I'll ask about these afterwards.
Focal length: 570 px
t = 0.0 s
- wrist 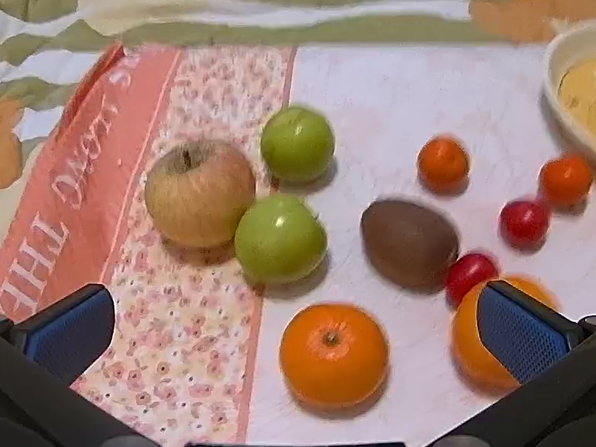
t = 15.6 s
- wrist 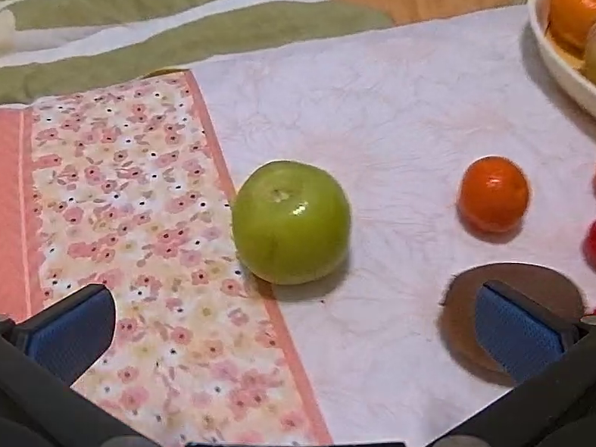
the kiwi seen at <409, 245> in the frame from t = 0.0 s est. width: 6.3 cm.
